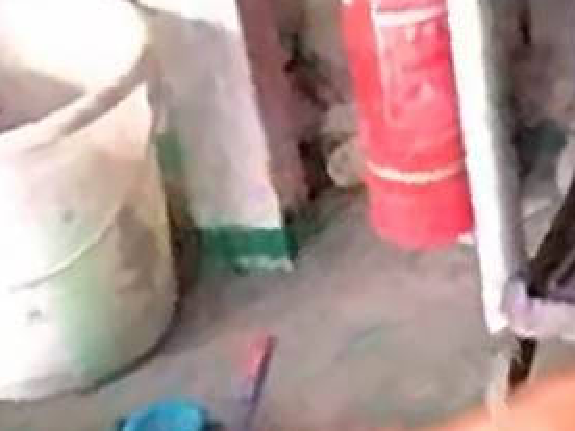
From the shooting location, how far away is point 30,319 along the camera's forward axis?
1581mm

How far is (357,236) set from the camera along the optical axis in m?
1.897

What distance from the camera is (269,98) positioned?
1.948 meters

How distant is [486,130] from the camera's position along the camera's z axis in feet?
4.477

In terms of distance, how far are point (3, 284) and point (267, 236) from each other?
412mm

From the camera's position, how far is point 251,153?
1872 millimetres

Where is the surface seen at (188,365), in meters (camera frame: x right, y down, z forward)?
(-0.105, 0.160, 1.700)

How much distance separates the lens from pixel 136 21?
1790mm

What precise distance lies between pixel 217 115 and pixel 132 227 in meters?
0.253

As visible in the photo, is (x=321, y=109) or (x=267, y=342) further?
(x=321, y=109)

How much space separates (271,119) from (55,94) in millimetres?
274

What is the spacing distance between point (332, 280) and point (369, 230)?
104 millimetres

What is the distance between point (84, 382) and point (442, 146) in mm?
460

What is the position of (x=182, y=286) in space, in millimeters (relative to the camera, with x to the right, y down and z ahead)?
(-119, 81, 1814)

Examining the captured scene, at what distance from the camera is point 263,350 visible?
5.574ft

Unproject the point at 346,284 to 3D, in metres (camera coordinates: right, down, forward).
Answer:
(0.067, 0.078, 1.802)

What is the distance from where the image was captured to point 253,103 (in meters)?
1.836

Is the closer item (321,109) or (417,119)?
(417,119)

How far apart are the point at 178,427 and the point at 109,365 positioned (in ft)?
2.974

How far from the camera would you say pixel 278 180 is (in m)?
1.930
